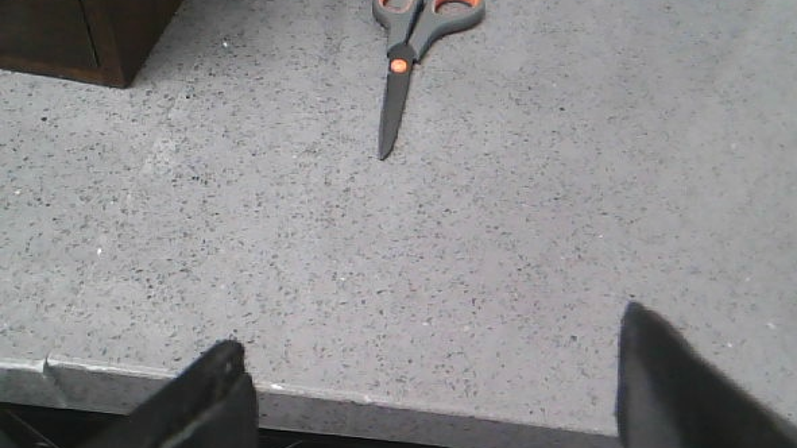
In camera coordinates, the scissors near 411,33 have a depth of 45.8cm.
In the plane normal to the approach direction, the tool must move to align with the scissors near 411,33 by 1.7cm left and 1.9cm up.
